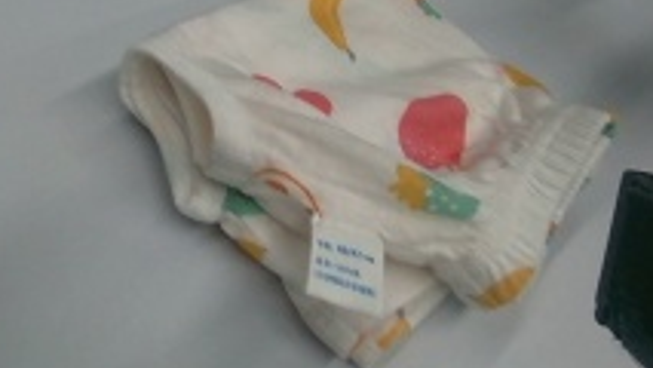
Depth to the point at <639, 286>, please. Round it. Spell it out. Nine centimetres
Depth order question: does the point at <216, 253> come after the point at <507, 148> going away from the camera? No
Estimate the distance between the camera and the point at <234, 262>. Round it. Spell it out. Twenty centimetres
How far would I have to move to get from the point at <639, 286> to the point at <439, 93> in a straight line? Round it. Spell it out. Eighteen centimetres
